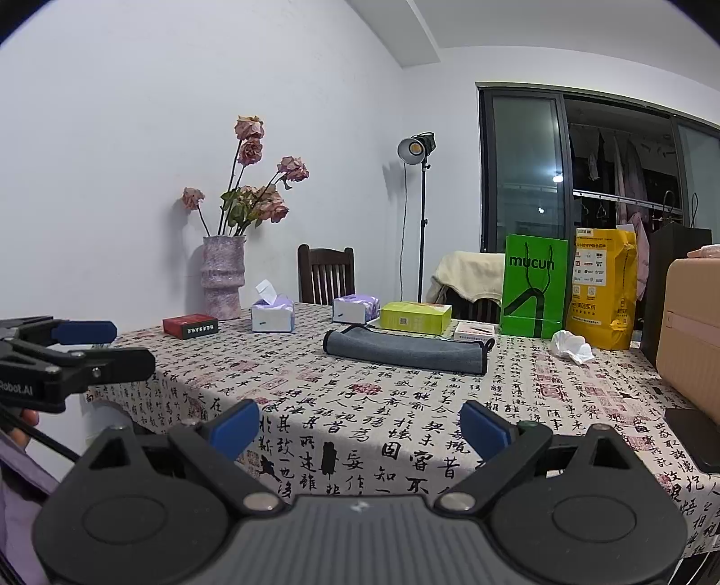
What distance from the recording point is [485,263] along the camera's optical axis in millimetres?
1630

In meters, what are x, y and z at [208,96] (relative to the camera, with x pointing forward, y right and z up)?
(0.785, -0.481, 0.714)

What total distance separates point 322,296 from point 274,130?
0.75m

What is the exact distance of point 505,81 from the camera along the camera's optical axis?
1.83 meters

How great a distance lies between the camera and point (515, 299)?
2.679 feet

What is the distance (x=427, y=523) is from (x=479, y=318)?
1.73 metres

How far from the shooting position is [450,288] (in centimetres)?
167.1

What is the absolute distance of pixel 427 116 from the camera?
2.12 metres

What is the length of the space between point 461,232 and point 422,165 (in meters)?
0.53

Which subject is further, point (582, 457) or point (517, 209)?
point (517, 209)

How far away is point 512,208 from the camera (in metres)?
2.12

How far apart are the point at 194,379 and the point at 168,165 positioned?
26.01 inches

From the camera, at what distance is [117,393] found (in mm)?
571

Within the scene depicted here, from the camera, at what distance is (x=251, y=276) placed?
3.687ft

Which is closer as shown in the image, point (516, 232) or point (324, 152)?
point (324, 152)

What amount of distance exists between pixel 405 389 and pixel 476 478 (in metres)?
0.40

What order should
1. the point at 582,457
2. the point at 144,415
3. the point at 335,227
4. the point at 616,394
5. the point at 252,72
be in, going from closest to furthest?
the point at 582,457
the point at 616,394
the point at 144,415
the point at 252,72
the point at 335,227

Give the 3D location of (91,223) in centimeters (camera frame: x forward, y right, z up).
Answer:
(56.9, -64.0, 23.7)

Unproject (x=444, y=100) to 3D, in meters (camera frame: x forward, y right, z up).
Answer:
(2.047, 0.616, 1.681)

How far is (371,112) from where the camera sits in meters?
1.76

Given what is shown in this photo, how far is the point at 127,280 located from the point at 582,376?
3.366 feet

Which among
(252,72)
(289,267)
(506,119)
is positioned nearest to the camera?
(252,72)
